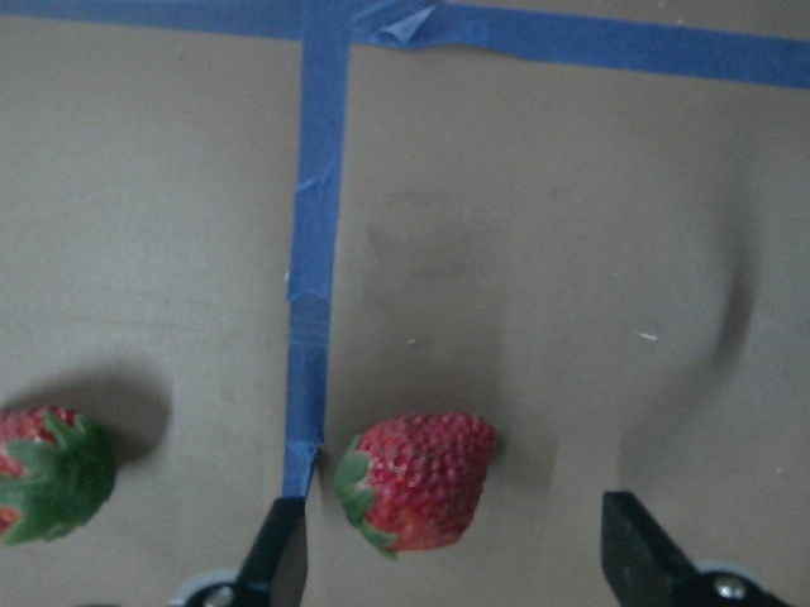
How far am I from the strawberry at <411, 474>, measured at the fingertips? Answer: roughly 4.0 cm
